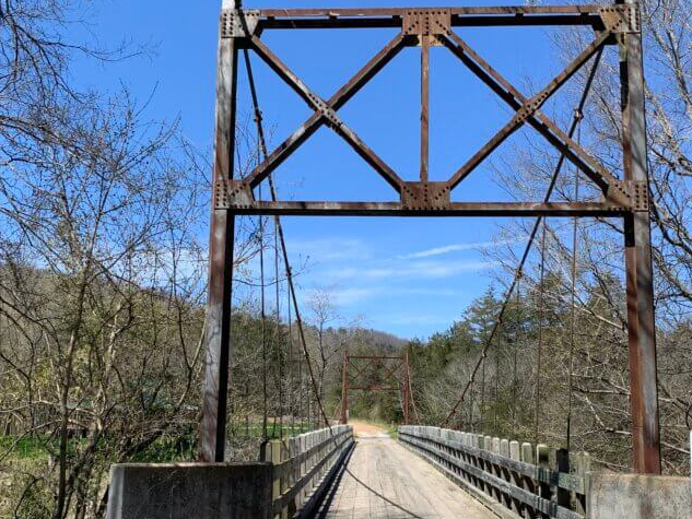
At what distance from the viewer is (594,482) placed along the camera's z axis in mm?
5637

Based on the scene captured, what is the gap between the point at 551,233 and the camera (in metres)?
13.9

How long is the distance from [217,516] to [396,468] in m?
14.3

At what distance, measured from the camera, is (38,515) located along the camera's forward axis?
22.6 ft

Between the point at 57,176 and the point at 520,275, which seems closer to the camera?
the point at 57,176

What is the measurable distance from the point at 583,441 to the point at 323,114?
10.9 meters

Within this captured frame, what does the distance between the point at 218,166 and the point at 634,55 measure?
3.57 metres

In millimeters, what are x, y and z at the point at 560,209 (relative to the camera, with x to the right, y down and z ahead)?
(1691, -396, 6025)

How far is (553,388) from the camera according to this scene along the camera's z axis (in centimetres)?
1754

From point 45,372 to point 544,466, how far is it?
4.84m

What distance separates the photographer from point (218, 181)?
6069mm

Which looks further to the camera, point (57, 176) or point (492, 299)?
point (492, 299)

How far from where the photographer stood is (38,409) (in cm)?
703

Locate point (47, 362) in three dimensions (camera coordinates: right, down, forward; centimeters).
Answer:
(-283, 97, 689)

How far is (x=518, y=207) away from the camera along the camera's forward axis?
5.88m

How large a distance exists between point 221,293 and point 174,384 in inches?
93.9

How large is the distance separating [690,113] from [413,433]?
706 inches

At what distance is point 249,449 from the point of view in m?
10.9

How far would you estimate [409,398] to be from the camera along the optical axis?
5280 cm

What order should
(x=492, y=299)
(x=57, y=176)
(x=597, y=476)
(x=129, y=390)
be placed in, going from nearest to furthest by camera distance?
1. (x=57, y=176)
2. (x=597, y=476)
3. (x=129, y=390)
4. (x=492, y=299)

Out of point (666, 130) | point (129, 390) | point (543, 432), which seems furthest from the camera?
point (543, 432)

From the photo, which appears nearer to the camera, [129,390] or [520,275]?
[129,390]

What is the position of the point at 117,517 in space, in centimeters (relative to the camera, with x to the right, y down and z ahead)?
(-146, 165, 464)
